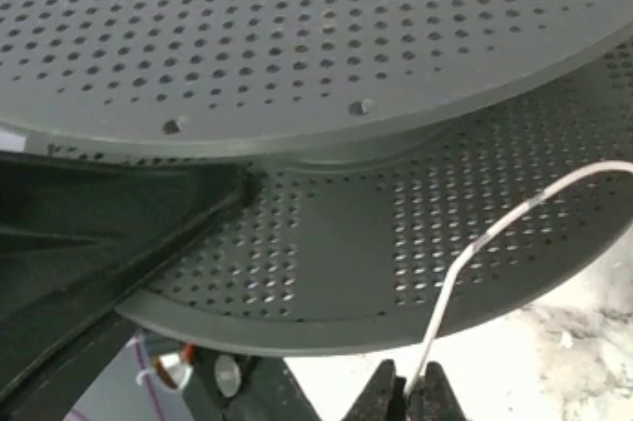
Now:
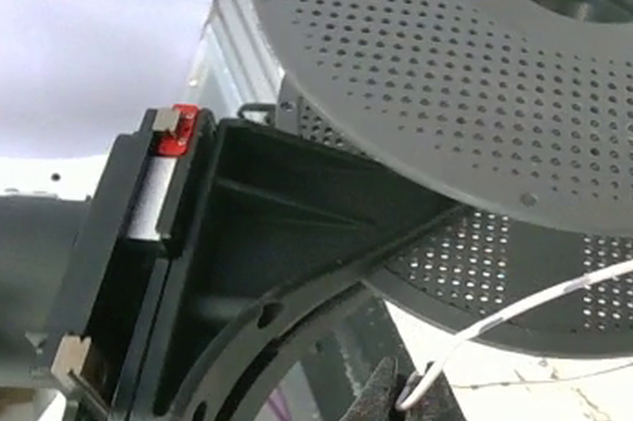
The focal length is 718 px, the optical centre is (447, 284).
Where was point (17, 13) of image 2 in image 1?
out of view
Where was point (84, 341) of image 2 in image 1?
out of view
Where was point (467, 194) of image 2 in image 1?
moved
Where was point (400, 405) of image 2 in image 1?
on the gripper
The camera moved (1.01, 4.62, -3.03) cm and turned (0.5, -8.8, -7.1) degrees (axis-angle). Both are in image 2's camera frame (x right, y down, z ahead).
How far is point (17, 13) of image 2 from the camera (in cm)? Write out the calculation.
In image 1: out of view, so can't triangulate
Depth by eye ≈ 66.7 cm
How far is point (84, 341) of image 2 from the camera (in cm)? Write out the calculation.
In image 1: out of view, so can't triangulate
Depth by eye ≈ 15.9 cm
